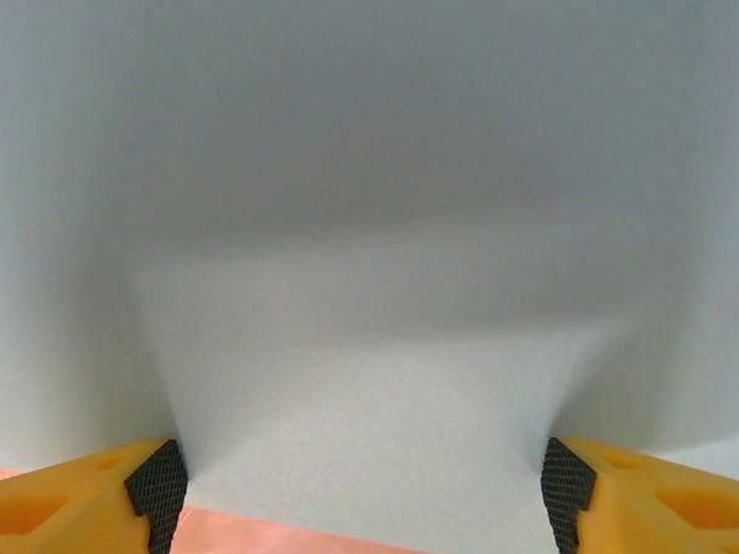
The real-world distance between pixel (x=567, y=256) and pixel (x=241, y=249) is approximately 2.1in.
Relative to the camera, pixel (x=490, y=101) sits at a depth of 2.7in.
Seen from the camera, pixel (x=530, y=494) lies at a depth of 3.9in.
